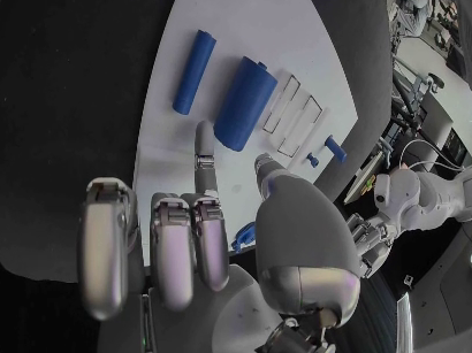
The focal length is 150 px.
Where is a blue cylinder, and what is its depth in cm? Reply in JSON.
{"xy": [251, 89], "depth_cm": 10.7}
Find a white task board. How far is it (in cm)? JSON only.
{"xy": [272, 16], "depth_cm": 10.1}
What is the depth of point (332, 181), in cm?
43.6
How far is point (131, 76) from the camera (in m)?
0.09
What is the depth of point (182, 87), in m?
0.10
